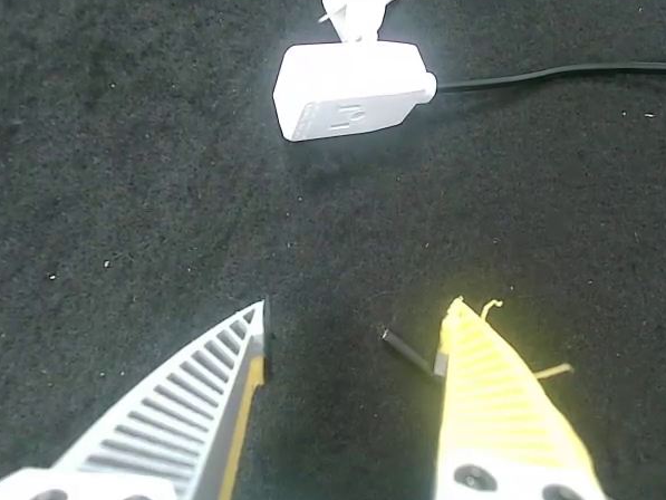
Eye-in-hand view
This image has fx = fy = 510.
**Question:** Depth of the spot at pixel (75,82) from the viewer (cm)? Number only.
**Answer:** 18.7

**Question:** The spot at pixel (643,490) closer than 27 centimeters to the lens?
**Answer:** Yes

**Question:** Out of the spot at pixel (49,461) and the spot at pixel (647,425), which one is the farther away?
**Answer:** spot at pixel (647,425)

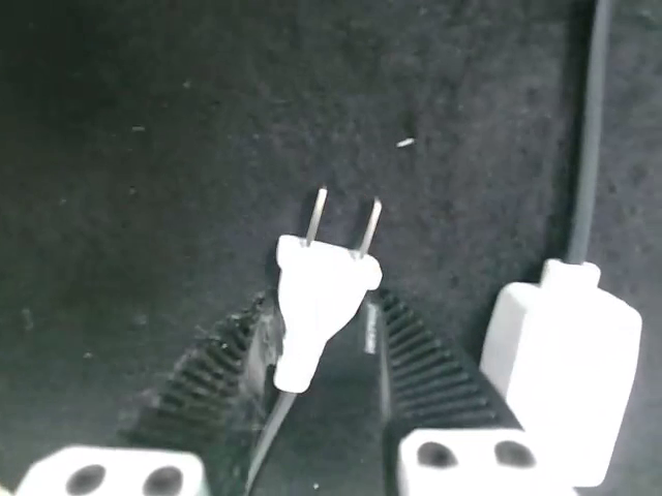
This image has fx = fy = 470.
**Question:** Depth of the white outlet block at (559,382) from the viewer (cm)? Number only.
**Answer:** 10.9

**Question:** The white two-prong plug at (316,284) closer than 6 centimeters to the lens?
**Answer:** No

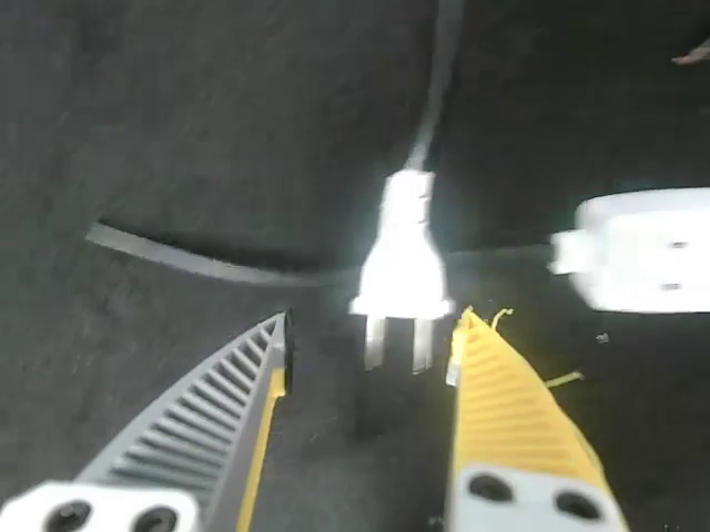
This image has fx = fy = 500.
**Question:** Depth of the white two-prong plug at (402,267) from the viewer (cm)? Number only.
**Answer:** 14.3

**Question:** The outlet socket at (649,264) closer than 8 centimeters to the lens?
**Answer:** No

